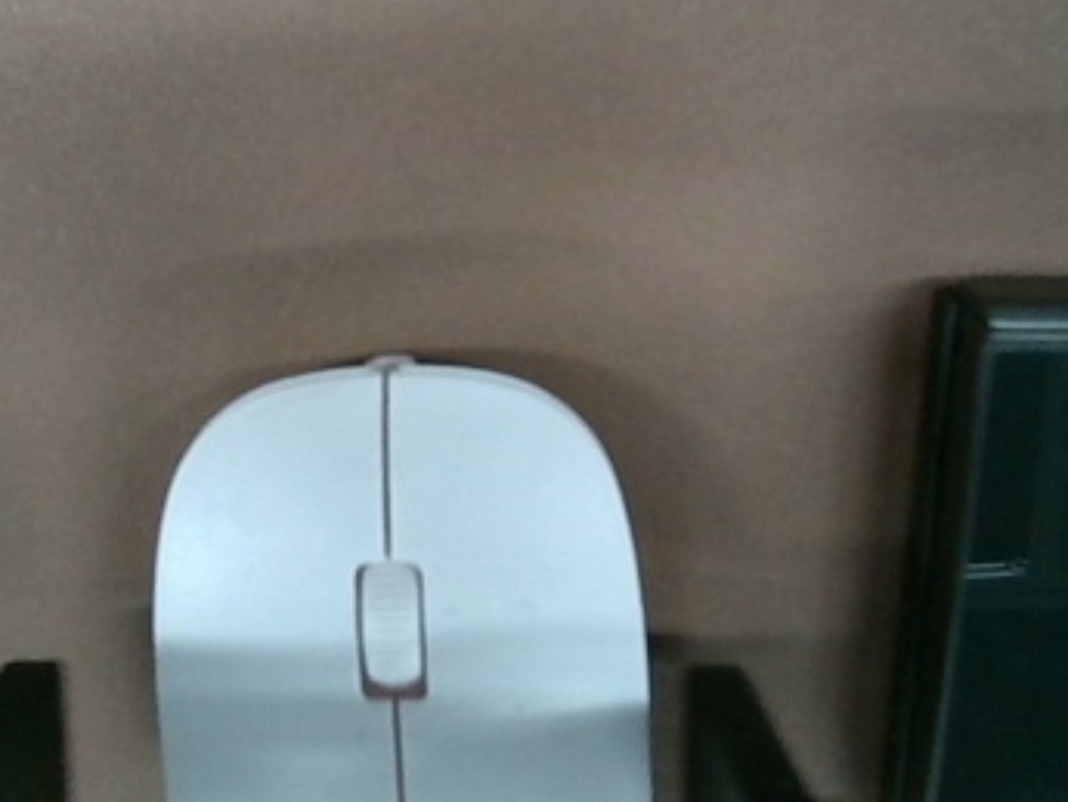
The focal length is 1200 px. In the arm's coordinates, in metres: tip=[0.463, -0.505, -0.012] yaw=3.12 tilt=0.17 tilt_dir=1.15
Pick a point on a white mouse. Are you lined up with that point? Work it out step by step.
White mouse: pixel (394, 732)
Going straight down, the gripper lands at: (374, 745)
Offset right in the image ≈ 0.007 m
Offset up in the image ≈ 0.019 m
Image right, in the arm's axes = (cos(yaw), sin(yaw)) = (cos(3.12), sin(3.12)) = (-1.000, 0.022)
Image up, in the arm's axes = (-sin(yaw), cos(yaw)) = (-0.022, -1.000)
Move = offset right · image right + offset up · image up = 0.007 · (-1.000, 0.022) + 0.019 · (-0.022, -1.000) = (-0.007, -0.019) m
Goal = tip + move = (0.463, -0.505) + (-0.007, -0.019) = (0.456, -0.524) m
Distance to move = √((-0.007)² + (-0.019)²) = 0.02025 m
Lined up (within 0.02 m)? 0.02025 ≥ 0.02, so no
